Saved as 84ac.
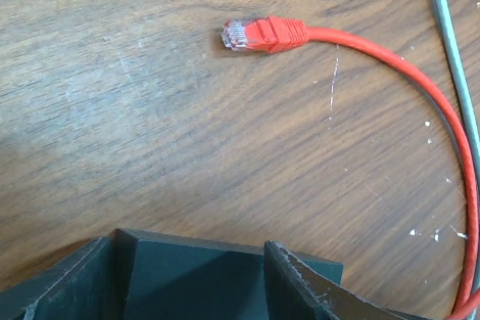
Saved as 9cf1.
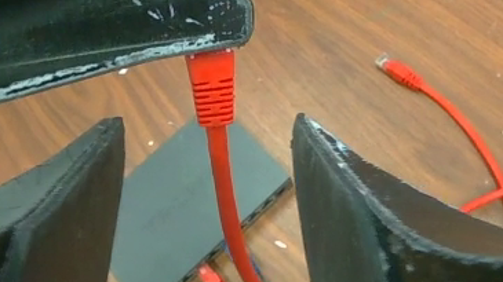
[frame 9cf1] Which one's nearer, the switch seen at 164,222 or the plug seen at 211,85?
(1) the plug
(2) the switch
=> (1)
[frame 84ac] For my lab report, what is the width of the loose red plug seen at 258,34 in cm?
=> 1.4 centimetres
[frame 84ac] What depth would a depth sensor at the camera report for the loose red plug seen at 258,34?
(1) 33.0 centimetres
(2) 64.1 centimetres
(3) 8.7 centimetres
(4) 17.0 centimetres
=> (4)
